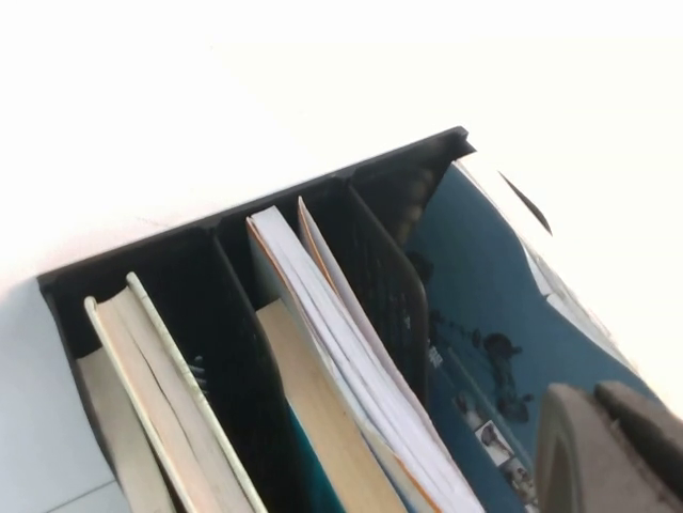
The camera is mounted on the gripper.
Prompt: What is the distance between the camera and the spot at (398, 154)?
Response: Around 36cm.

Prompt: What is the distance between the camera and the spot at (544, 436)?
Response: Around 11cm.

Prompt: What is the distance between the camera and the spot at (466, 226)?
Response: Around 38cm.

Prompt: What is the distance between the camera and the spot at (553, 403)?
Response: Around 11cm.

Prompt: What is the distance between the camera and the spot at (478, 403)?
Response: Around 42cm.

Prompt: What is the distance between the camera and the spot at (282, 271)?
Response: Around 31cm.

